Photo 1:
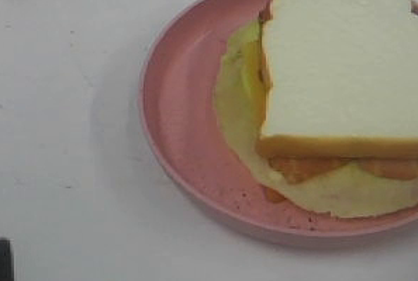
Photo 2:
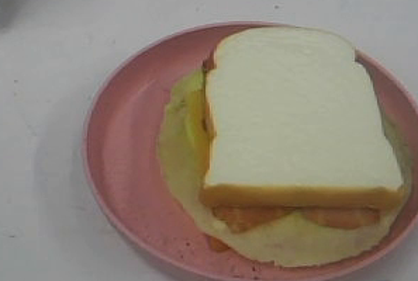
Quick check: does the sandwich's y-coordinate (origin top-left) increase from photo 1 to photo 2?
yes
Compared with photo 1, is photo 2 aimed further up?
yes
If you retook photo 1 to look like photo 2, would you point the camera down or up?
up
